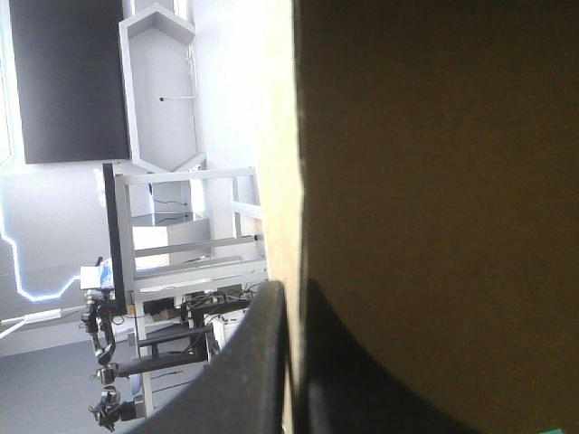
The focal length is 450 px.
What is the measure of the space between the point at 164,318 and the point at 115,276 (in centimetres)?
64.2

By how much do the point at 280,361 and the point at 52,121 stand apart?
4.321 metres

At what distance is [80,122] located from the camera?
154.76 inches

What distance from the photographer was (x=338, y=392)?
0.068m

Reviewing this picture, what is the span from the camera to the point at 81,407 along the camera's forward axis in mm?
3424

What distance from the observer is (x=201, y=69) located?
413.5cm

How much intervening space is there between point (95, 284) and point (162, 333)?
0.469 metres

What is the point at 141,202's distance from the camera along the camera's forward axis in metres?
4.604

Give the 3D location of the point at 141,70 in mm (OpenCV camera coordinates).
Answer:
(-1353, -1164, 4224)

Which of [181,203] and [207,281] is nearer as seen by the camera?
[207,281]

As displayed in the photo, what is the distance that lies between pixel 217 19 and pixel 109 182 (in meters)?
2.057

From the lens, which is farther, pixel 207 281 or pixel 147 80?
pixel 147 80

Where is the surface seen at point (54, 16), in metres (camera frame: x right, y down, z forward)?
(-1.966, -1.518, 3.849)

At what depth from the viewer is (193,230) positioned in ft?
13.018

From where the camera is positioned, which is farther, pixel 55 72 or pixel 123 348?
pixel 55 72

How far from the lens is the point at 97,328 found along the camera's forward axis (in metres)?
2.473

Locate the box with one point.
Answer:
[434, 181]

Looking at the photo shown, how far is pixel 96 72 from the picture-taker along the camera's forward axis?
3.968 metres
